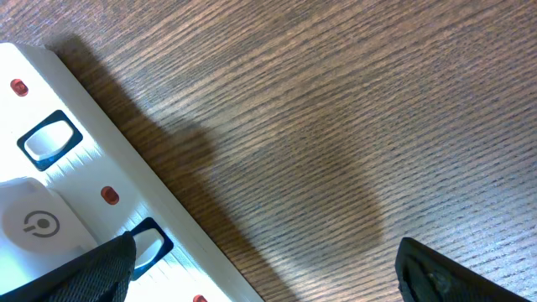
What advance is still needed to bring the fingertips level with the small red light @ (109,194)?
1.7 centimetres
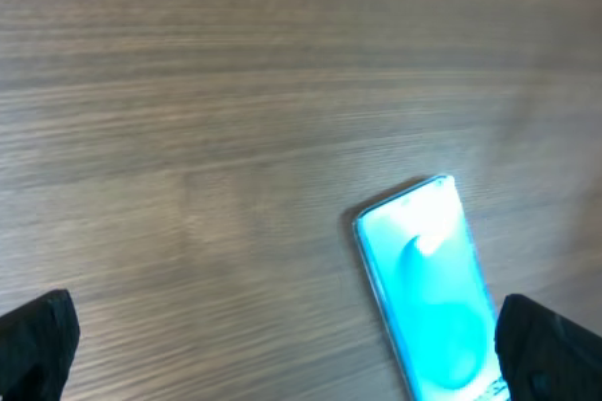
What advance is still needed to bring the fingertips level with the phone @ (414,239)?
13.1 centimetres
